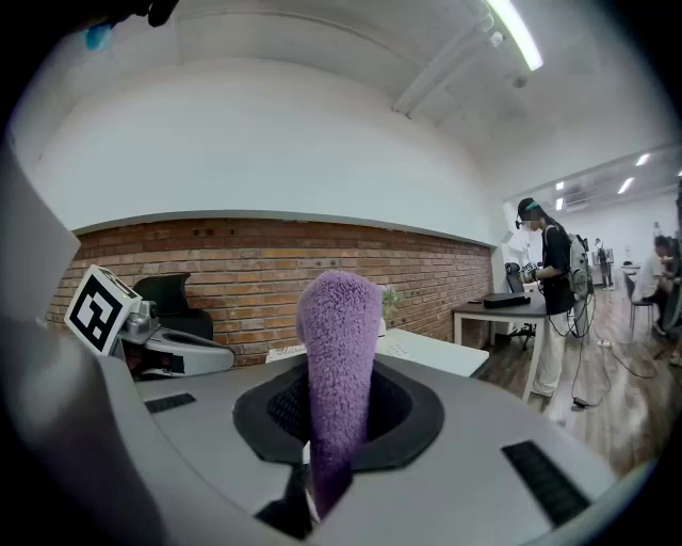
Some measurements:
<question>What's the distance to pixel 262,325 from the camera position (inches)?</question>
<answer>28.5 inches</answer>
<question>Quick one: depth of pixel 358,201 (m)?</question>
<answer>0.861 metres</answer>
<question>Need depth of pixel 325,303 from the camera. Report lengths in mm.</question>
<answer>74 millimetres</answer>
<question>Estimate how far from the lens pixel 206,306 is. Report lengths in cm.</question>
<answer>62.5 centimetres</answer>
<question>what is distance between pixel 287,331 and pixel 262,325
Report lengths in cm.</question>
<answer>12.6 centimetres</answer>
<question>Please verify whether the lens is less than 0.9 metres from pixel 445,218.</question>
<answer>no</answer>
